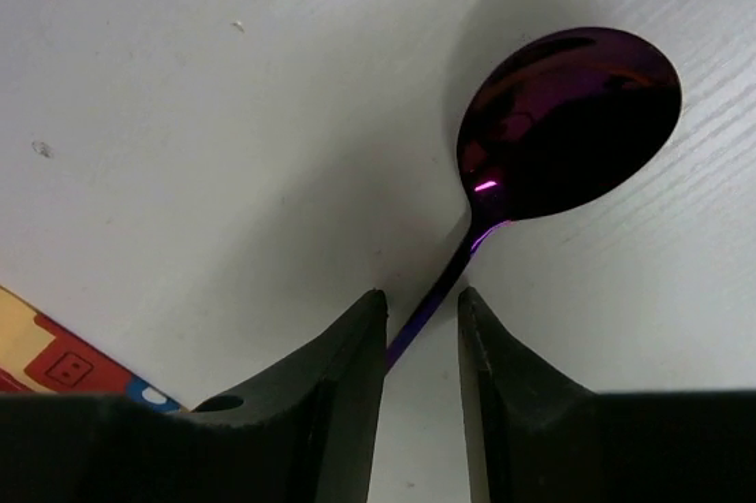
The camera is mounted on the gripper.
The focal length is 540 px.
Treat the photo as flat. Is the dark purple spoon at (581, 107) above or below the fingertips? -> The dark purple spoon at (581, 107) appears above the fingertips in the photo.
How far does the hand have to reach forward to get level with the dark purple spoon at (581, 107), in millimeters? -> The dark purple spoon at (581, 107): 13 mm.
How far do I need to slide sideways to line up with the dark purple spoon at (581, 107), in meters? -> 0.035 m to the right, more or less.
